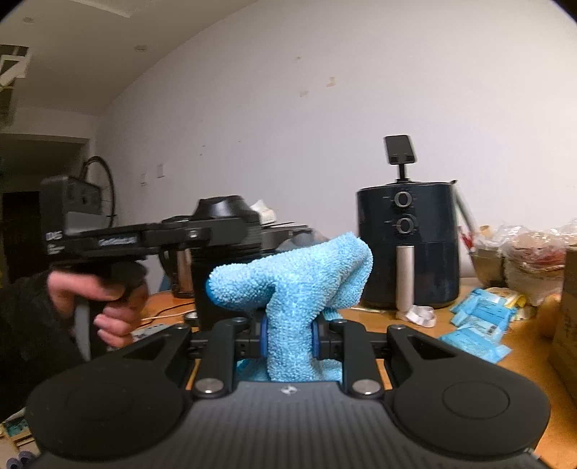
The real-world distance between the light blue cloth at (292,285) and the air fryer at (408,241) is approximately 48.9 centimeters.
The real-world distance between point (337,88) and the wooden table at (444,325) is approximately 99.4 centimeters.
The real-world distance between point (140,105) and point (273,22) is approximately 123.6 centimeters.
